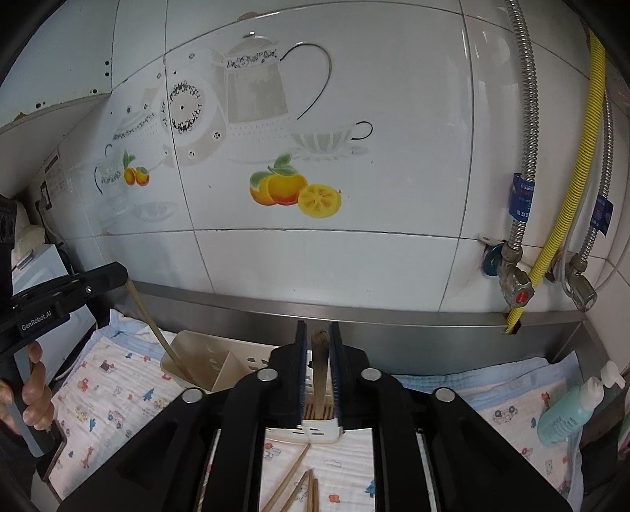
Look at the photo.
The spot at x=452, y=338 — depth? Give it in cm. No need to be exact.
Depth: 28 centimeters.
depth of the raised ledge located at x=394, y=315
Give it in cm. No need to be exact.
That's 30 centimeters.
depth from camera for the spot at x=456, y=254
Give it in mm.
Somewhere near 243 millimeters.
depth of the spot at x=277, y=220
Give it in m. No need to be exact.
It's 0.27 meters away.
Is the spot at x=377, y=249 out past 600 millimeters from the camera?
No
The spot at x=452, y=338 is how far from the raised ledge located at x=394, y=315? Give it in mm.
They're about 91 millimeters apart.
